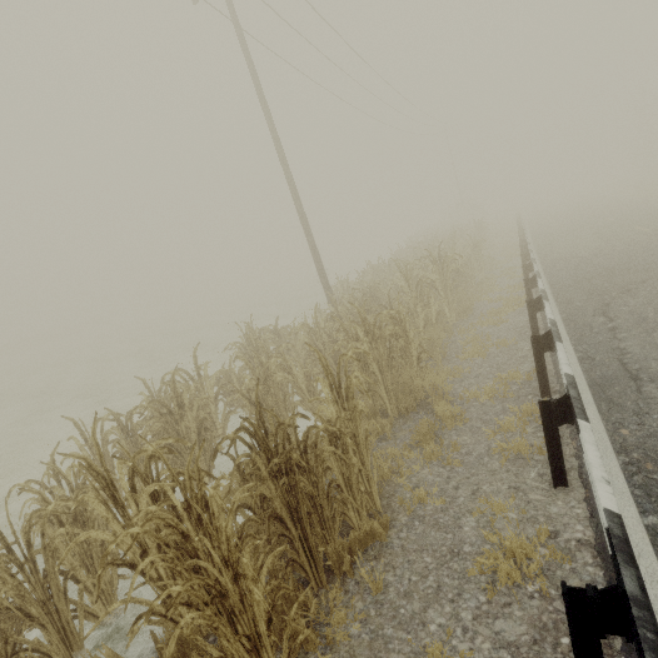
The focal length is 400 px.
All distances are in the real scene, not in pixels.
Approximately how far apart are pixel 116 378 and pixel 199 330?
29.2 feet

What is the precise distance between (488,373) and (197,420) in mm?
4918

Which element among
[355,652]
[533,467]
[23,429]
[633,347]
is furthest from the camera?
[23,429]

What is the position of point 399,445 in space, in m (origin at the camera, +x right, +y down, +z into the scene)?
(0.96, 1.58, 5.41)

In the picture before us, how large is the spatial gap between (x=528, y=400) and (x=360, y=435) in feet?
9.54

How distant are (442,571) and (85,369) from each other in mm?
27640

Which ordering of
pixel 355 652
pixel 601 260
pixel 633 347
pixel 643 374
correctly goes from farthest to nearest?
pixel 601 260 > pixel 633 347 > pixel 643 374 > pixel 355 652

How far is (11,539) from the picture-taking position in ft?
22.6

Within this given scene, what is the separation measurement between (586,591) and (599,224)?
2170 centimetres

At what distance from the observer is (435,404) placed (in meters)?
5.44

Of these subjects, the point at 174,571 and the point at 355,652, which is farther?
the point at 355,652

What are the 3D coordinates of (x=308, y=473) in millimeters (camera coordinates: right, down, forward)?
(-183, 1291, 3590)

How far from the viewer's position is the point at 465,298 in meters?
11.5

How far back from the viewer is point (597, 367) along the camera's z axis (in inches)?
222

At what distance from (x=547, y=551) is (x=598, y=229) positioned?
18.7m

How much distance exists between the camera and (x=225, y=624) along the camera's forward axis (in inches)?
91.5

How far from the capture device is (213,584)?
2.28m

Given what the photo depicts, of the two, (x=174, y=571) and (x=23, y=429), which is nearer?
(x=174, y=571)

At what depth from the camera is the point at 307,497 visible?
11.5 feet

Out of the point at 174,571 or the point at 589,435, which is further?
the point at 589,435

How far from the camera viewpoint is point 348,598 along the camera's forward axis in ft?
11.0

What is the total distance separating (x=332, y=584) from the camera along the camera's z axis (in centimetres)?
340
